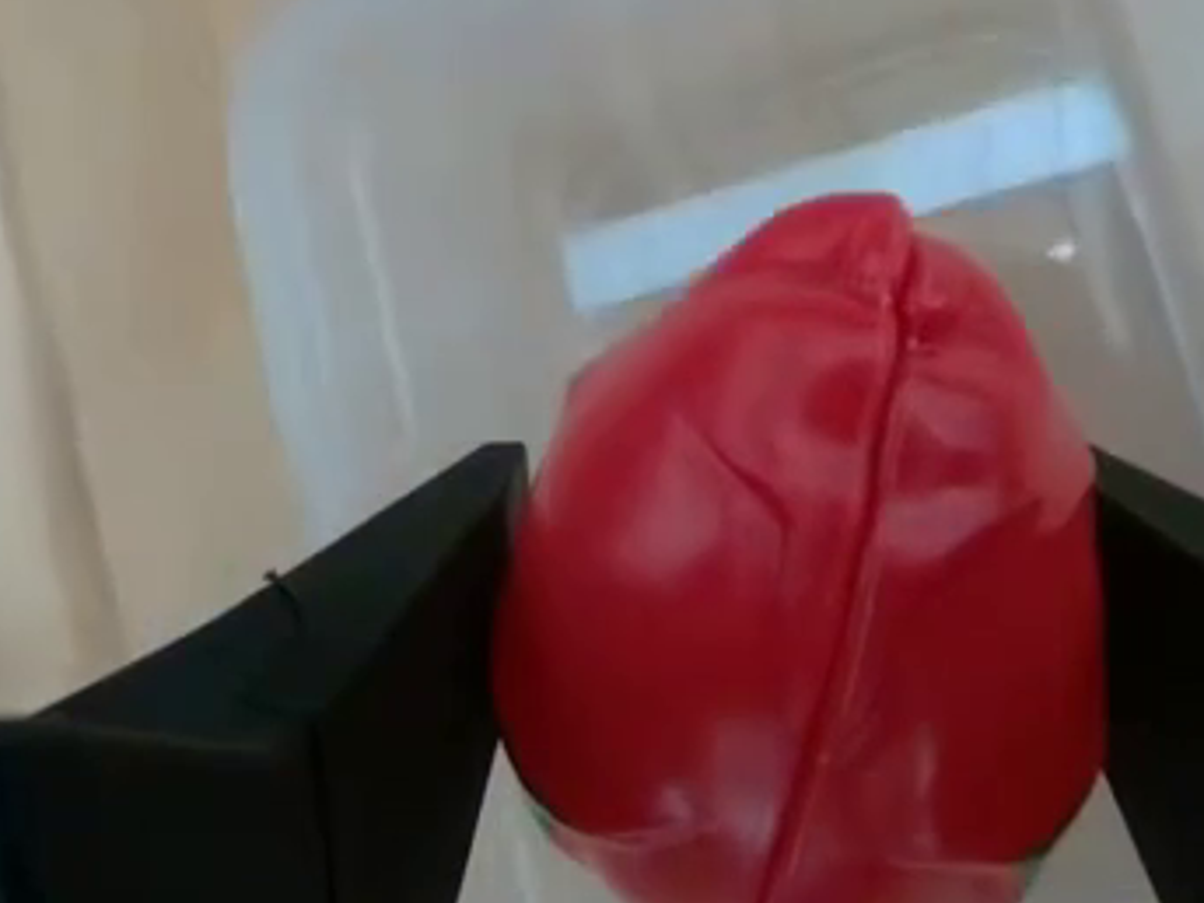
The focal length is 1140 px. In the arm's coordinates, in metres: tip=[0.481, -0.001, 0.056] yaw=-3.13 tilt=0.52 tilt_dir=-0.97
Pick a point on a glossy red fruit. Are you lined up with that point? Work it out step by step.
Glossy red fruit: pixel (796, 659)
Spot straight below the gripper: (775, 484)
Gap right in the image: about 0.009 m
Gap up in the image: about -0.006 m
Image right, in the arm's axes = (cos(yaw), sin(yaw)) = (cos(-3.13), sin(-3.13)) = (-1.000, -0.012)
Image up, in the arm's axes = (-sin(yaw), cos(yaw)) = (0.012, -1.000)
Move = gap right * image right + gap up * image up = 0.009 * (-1.000, -0.012) + (-0.006) * (0.012, -1.000) = (-0.009, 0.006) m
Goal = tip + move = (0.481, -0.001) + (-0.009, 0.006) = (0.472, 0.005) m
Length of the move = sqrt((-0.009)^2 + 0.006^2) = 0.011 m
Lined up (within 0.02 m)? 0.011 < 0.02, so yes
